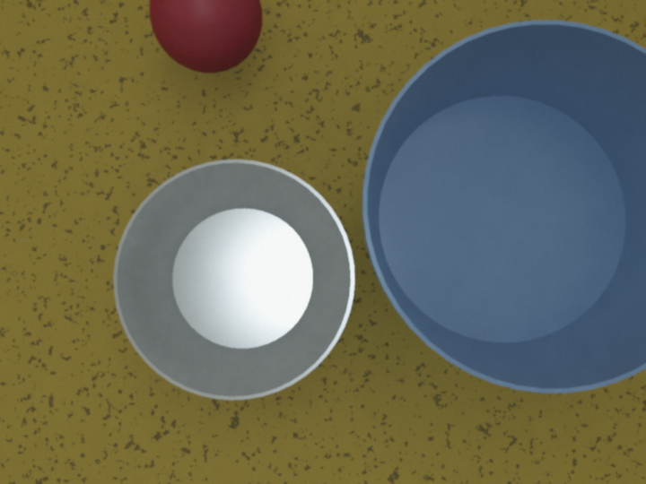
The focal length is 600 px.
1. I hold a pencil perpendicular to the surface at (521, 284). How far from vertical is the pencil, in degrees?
0
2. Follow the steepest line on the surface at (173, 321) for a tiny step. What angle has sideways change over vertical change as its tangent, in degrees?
32
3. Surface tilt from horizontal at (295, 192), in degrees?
62
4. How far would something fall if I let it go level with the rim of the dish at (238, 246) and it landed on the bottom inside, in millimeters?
33
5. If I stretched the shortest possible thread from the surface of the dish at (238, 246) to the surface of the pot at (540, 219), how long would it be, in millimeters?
8
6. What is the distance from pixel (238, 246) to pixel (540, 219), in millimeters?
165
